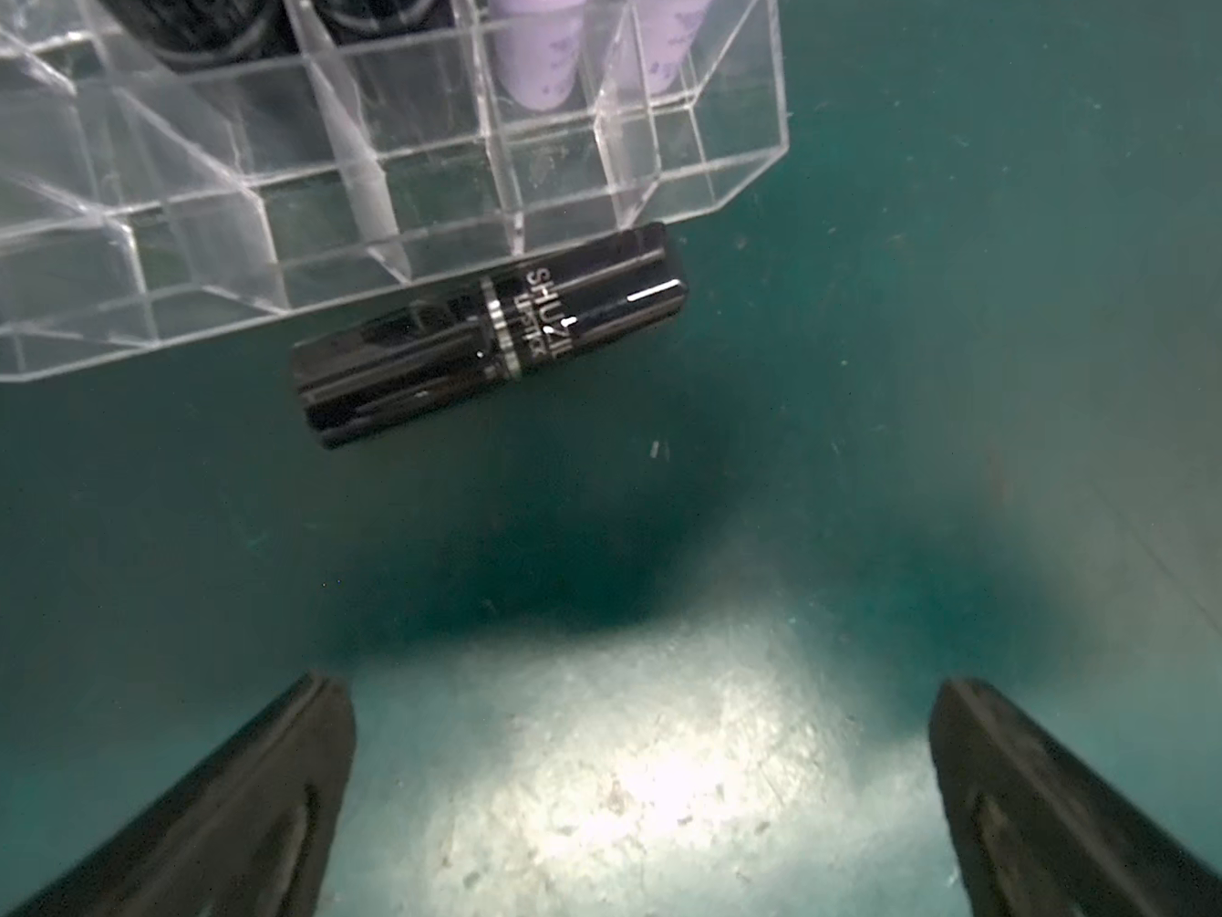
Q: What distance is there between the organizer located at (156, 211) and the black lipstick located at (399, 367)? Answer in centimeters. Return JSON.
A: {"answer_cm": 5.7}
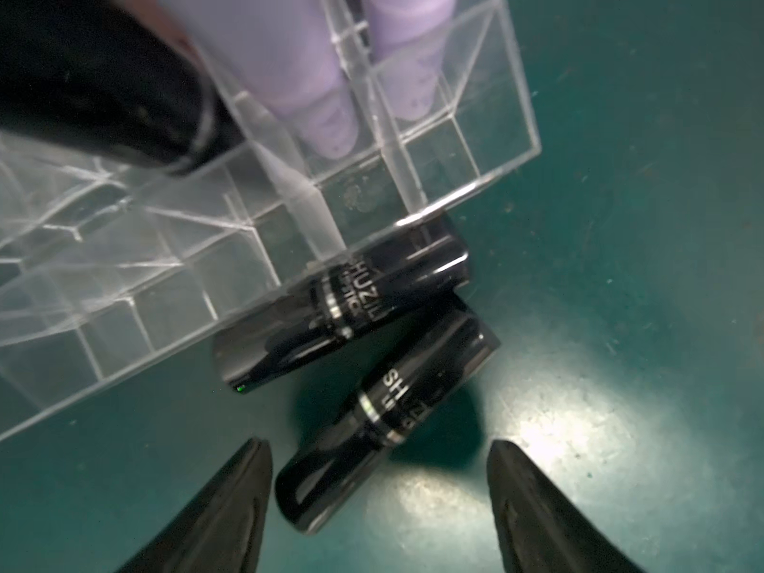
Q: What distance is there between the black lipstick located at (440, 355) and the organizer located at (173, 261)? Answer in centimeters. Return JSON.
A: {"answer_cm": 8.9}
